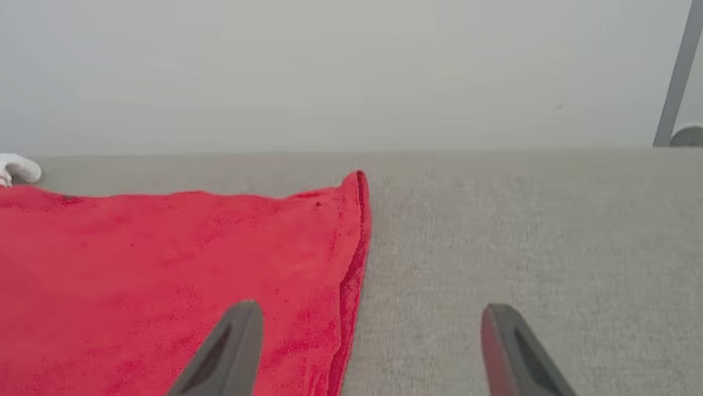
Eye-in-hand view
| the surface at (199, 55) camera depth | 565 millimetres |
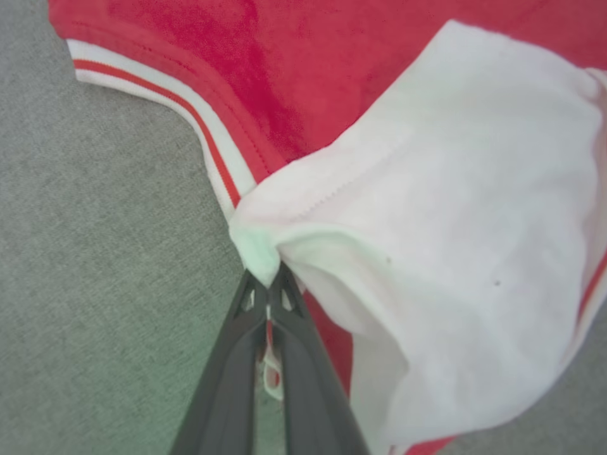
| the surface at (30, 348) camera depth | 129 millimetres |
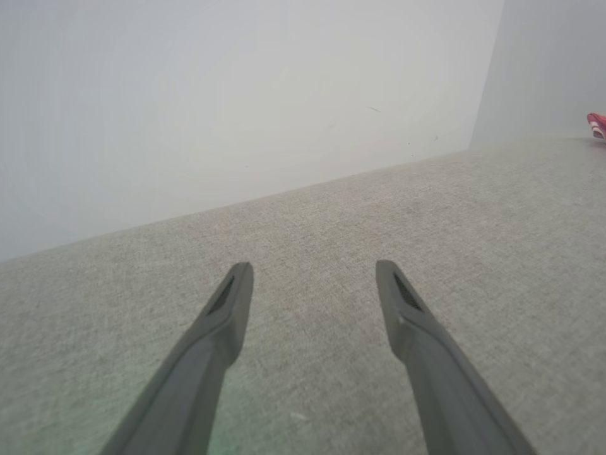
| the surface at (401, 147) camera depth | 499 millimetres |
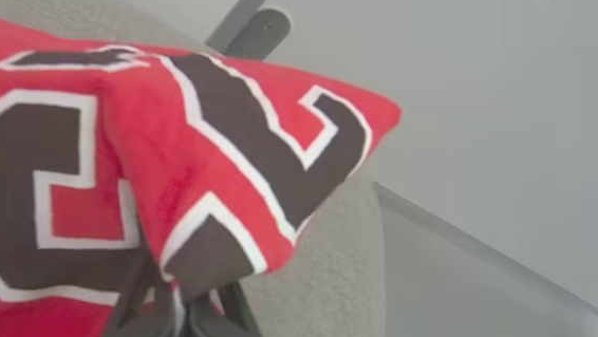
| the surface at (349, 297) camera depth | 325 millimetres |
